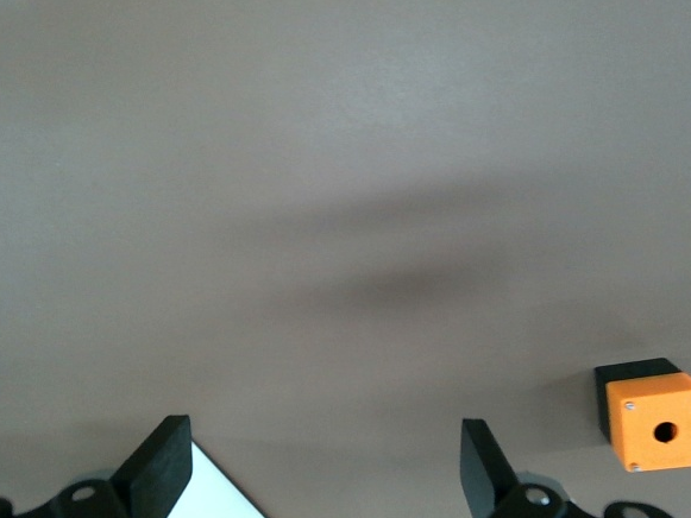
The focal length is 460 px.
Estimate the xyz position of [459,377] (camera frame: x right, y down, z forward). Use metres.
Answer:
(0.121, 0.125, 0.481)

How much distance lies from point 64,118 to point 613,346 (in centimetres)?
59.6

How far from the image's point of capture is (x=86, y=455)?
57.1cm

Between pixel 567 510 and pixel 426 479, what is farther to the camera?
pixel 426 479

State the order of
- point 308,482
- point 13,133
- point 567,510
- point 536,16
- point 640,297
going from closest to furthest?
point 567,510
point 536,16
point 640,297
point 13,133
point 308,482

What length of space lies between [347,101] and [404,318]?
221 mm

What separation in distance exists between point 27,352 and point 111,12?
38.8cm

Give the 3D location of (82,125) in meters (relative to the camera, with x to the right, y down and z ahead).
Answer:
(-0.262, -0.134, 0.467)

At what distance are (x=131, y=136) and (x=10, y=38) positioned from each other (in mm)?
143

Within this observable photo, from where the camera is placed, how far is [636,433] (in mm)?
405

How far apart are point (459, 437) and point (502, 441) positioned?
0.046 meters

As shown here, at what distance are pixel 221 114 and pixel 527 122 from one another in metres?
0.285

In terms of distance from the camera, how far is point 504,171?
0.423 m

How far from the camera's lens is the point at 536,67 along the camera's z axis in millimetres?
398

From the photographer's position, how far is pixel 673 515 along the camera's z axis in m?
0.489

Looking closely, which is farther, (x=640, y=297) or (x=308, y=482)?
(x=308, y=482)

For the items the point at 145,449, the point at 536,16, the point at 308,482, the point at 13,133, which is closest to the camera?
the point at 145,449

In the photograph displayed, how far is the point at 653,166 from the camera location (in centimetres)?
40.5

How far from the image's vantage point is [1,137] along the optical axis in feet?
1.577

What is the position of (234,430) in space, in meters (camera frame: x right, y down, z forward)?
(-0.128, 0.199, 0.534)

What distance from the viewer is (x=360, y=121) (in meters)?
0.430

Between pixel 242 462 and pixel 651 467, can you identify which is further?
pixel 242 462

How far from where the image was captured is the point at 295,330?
0.492m
